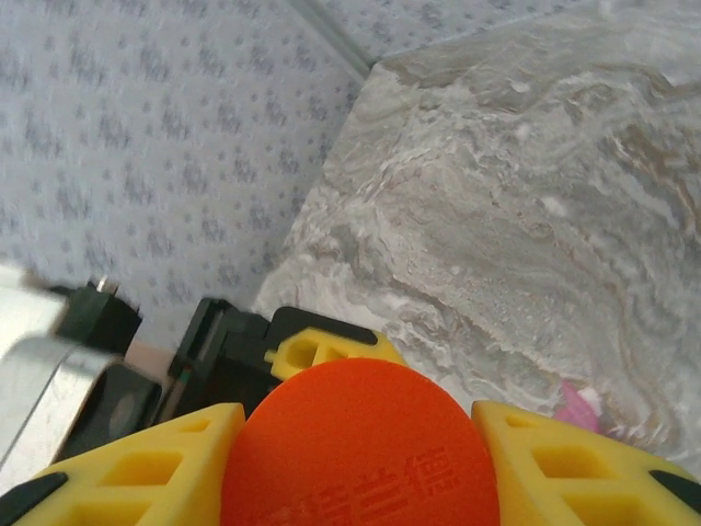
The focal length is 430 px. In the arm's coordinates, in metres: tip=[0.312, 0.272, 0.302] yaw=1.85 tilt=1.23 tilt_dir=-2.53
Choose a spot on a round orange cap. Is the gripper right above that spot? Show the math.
Round orange cap: pixel (367, 449)
Where the gripper would land: (356, 425)
Offset right in the image: about 0.010 m
Offset up in the image: about -0.009 m
Image right, in the arm's axes = (cos(yaw), sin(yaw)) = (cos(1.85), sin(1.85)) = (-0.276, 0.961)
Image up, in the arm's axes = (-sin(yaw), cos(yaw)) = (-0.961, -0.276)
Move = offset right * image right + offset up * image up = 0.010 * (-0.276, 0.961) + (-0.009) * (-0.961, -0.276) = (0.006, 0.012) m
New position = tip + move = (0.312, 0.272) + (0.006, 0.012) = (0.318, 0.284) m
Length of the move = sqrt(0.006^2 + 0.012^2) = 0.013 m
Lined up (within 0.02 m)? 0.013 < 0.02, so yes
